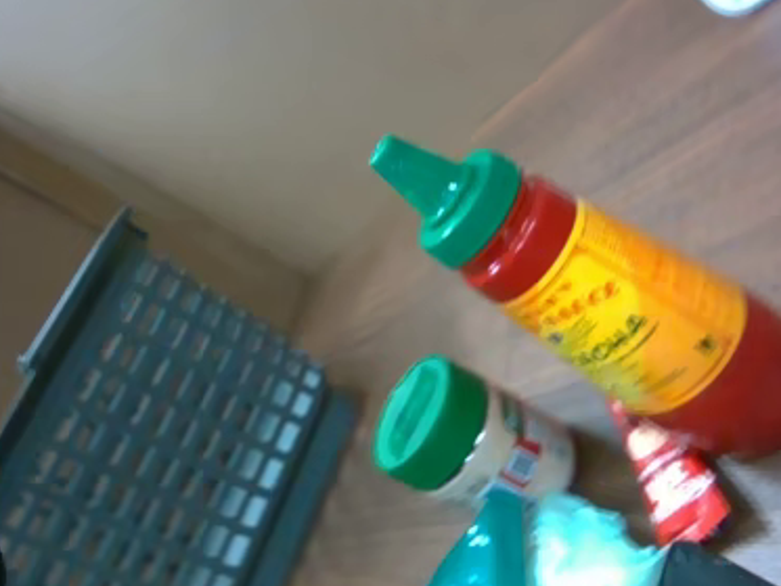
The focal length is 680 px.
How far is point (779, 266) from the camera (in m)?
0.288
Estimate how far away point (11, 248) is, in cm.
100.8
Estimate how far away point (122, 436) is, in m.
0.551
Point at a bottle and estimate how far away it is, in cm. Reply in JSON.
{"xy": [679, 344], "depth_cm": 22.3}
